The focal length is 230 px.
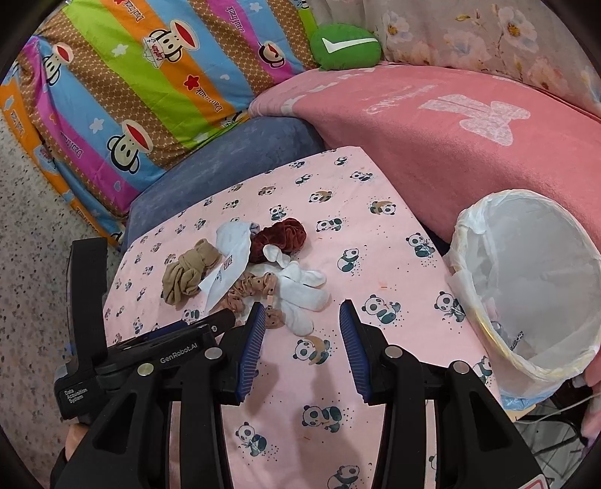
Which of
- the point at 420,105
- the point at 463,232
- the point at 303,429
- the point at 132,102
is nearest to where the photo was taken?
the point at 303,429

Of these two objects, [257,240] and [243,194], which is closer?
[257,240]

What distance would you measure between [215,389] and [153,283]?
39.2 centimetres

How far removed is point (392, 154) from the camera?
0.425 metres

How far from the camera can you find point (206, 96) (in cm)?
73.0

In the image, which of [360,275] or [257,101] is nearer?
[360,275]

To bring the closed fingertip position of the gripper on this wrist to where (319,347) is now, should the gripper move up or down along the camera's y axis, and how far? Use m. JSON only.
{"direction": "down", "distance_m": 0.051}

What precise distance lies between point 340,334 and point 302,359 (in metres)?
0.042

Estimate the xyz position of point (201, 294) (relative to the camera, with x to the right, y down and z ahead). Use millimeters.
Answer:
(-141, 58, 304)

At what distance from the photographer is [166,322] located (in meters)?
0.294

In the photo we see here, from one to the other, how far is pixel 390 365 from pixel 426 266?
177 millimetres

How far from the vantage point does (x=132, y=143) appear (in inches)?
25.77

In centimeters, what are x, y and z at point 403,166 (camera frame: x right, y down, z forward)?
(20.7, -17.7, 42.2)

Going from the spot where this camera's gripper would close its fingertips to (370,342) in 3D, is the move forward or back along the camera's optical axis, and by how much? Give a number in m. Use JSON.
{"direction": "back", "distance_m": 0.043}

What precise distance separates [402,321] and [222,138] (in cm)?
94.9

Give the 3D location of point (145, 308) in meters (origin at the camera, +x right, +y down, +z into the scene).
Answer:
(-0.271, 0.095, 0.332)

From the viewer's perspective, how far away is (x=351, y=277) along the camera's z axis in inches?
9.55

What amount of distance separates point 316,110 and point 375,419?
676 mm

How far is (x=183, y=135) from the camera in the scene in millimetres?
781

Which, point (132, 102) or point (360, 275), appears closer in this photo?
point (360, 275)

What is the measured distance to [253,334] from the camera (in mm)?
97

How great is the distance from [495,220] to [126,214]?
3.874 ft

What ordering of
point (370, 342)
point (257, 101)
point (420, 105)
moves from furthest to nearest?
point (257, 101) > point (420, 105) > point (370, 342)

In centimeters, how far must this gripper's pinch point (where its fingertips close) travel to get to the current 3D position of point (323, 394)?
9.9

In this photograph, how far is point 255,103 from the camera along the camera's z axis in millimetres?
861

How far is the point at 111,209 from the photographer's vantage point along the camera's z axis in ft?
2.370

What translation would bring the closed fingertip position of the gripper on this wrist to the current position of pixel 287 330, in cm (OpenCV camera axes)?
(-1.6, 4.2, 9.9)
